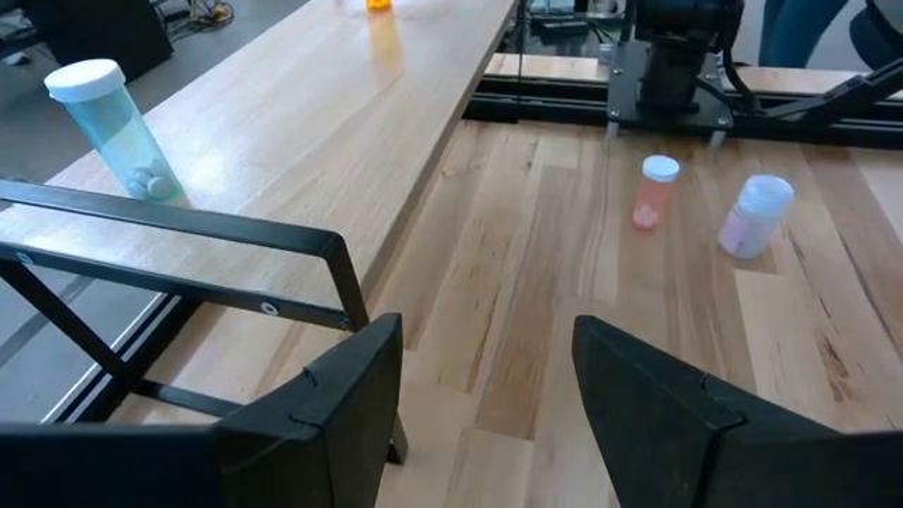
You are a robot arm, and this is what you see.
(1) If the gripper's shell got scuffed by the white cap @ <86, 79>, which side, right or left in the camera's view, would the scuff most likely be on?
Solution: left
(2) Which side of the image centre has room free of the white cap @ <86, 79>, left or right?
Solution: right
